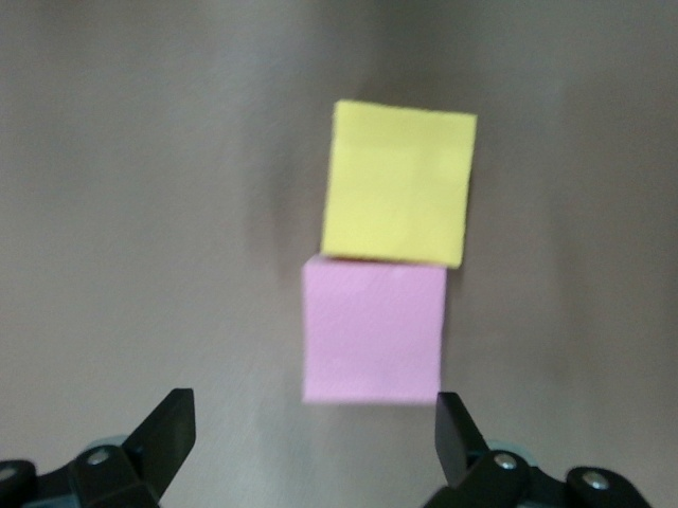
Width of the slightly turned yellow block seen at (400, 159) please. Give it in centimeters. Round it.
6 cm
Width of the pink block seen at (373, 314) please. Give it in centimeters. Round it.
6 cm
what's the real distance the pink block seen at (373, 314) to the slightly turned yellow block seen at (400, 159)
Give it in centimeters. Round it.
7 cm
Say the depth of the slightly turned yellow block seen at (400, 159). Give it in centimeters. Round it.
17 cm
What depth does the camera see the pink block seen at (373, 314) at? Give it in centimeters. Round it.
17 cm
